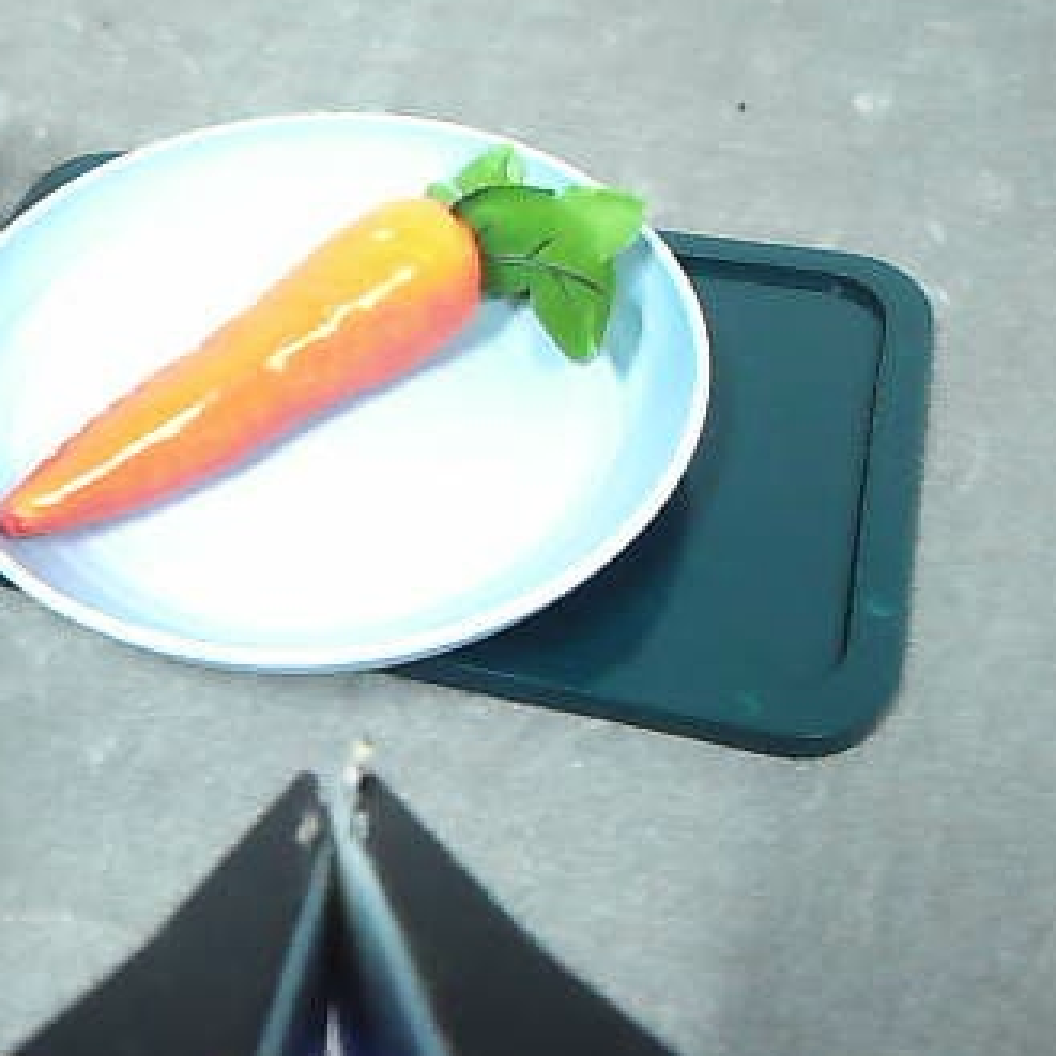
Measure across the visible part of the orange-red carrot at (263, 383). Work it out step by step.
True size ≈ 12.6 cm
Endpoints: (71, 528), (471, 228)
Size in the image = √((471 − 71)² + (528 − 228)²) = 500 px
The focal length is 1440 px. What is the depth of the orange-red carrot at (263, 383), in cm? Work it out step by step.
Distance = focal length × true size ÷ size in the image = 1440 × 12.6 ÷ 500 = 36.3 cm
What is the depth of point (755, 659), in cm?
32.7
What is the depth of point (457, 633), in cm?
30.8
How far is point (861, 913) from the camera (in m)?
0.29
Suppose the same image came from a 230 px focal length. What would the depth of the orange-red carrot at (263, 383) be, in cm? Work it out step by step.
Distance = focal length × true size ÷ size in the image = 230 × 12.6 ÷ 500 = 5.8 cm
